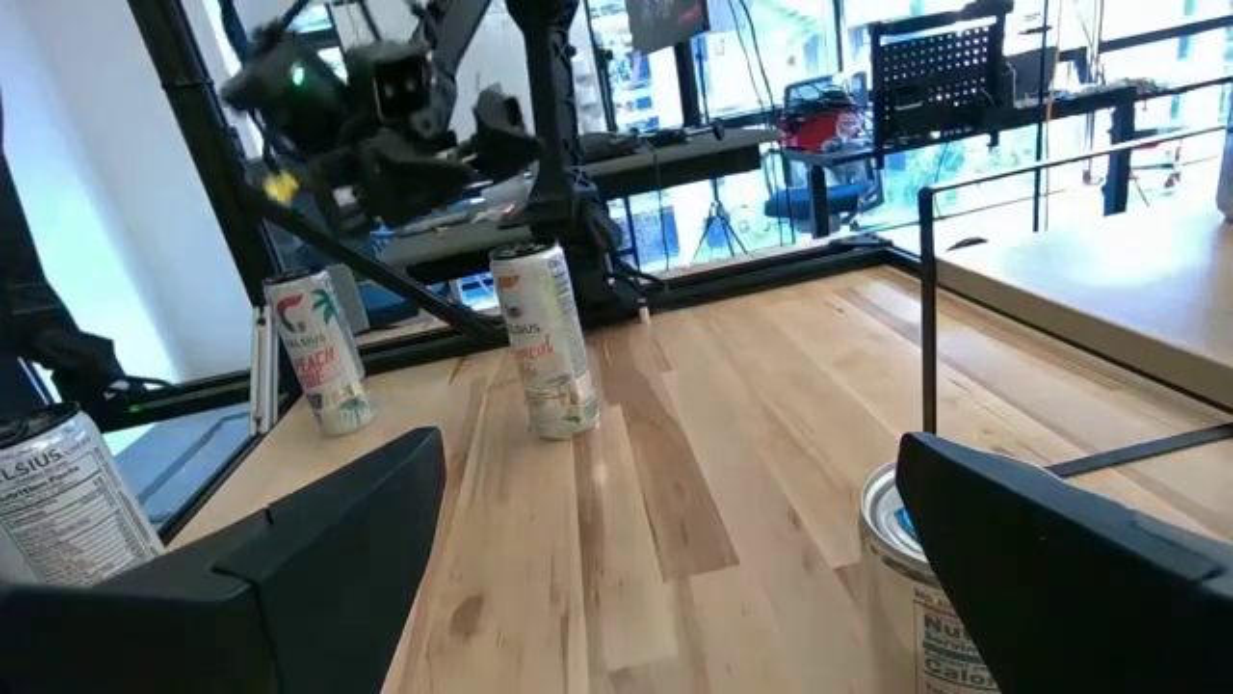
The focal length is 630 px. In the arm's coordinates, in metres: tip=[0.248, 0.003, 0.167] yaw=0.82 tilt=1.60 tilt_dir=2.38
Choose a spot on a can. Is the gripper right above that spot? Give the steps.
Can: at (79, 536)
Spot straight below the gripper: below the picture
Offset right in the picture ~ -0.287 m
Offset up in the picture ~ 0.148 m
Picture right, in the arm's axes = (cos(yaw), sin(yaw)) = (cos(0.82), sin(0.82)) = (0.682, 0.731)
Picture up, in the arm's axes = (-sin(yaw), cos(yaw)) = (-0.731, 0.682)
Move = offset right * picture right + offset up * picture up = -0.287 * (0.682, 0.731) + 0.148 * (-0.731, 0.682) = (-0.304, -0.109) m
New position = tip + move = (0.248, 0.003) + (-0.304, -0.109) = (-0.056, -0.106) m
Length of the move = sqrt((-0.304)**2 + (-0.109)**2) = 0.323 m
Lined up (within 0.02 m)? 0.323 >= 0.02, so no
